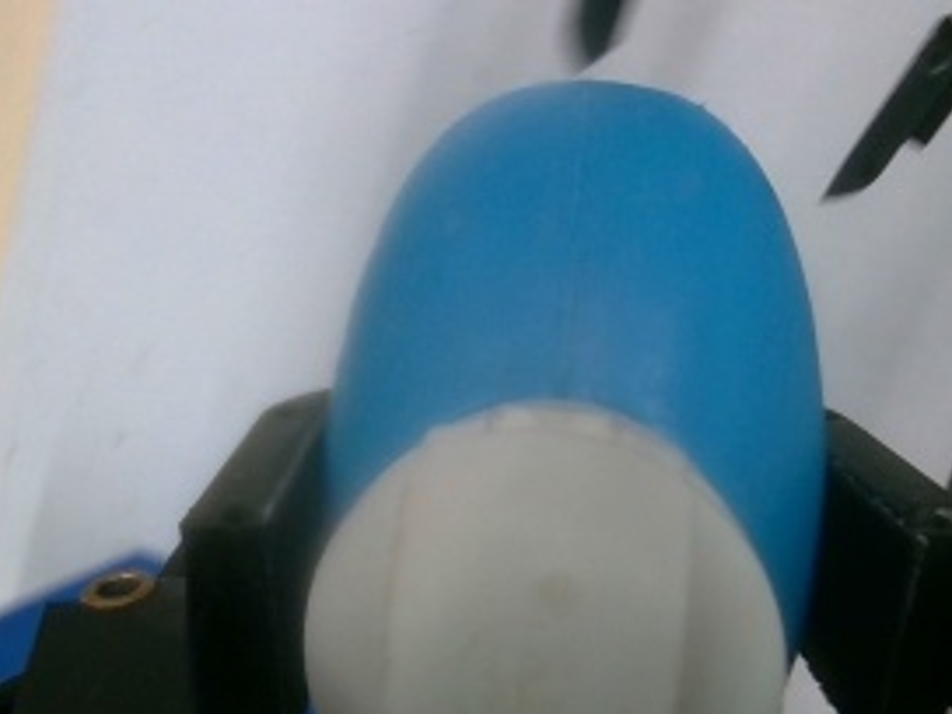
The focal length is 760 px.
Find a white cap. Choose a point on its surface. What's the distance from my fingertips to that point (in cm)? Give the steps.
Where the fingertips would meet: pixel (534, 471), depth ≈ 11.4 cm
White cap: pixel (547, 659), depth ≈ 5.8 cm
Forward = object depth − fingertip depth = 5.8 − 11.4 = -5.6 cm
Right of the fingertips ≈ -0.4 cm
Down from the fingertips ≈ 1.1 cm
Distance = √(forward² + right² + down²) = √((-5.6)² + (-0.4)² + 1.1²) = 5.7 cm
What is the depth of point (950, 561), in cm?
7.0
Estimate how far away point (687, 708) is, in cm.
6.0
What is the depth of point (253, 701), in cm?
7.6
